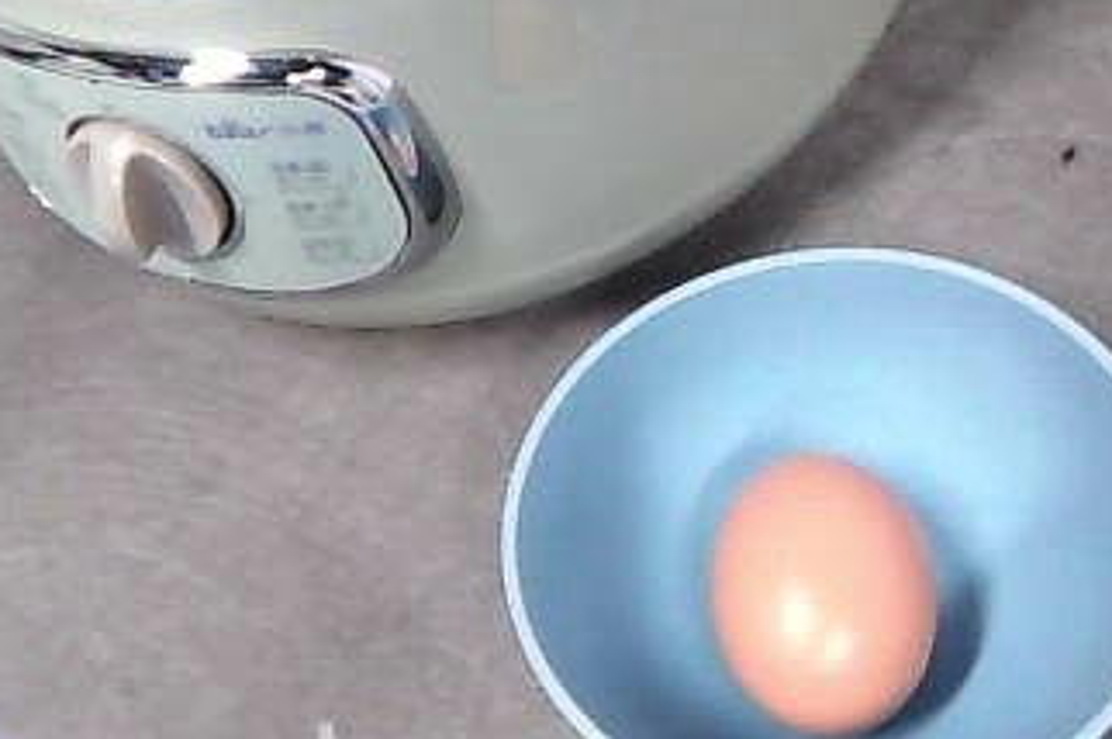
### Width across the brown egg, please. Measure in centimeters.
4.3

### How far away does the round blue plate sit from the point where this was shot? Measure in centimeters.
29.5

